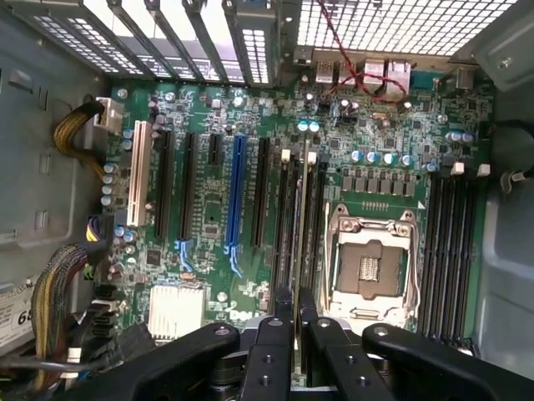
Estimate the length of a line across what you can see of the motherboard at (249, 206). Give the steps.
Actual size ≈ 31.8 cm
Opposite edges: (104, 209), (483, 203)
Size in the image = √((483 - 104)² + (209 - 203)²) = 379 px
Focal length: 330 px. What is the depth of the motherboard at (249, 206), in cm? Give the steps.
Distance = focal length × actual size / size in the image = 330 × 31.8 / 379 = 27.7 cm
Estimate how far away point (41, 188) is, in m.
0.219
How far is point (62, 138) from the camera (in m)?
0.213
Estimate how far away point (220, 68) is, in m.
0.243
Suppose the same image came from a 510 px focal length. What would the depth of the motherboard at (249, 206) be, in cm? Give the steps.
Distance = focal length × actual size / size in the image = 510 × 31.8 / 379 = 42.8 cm
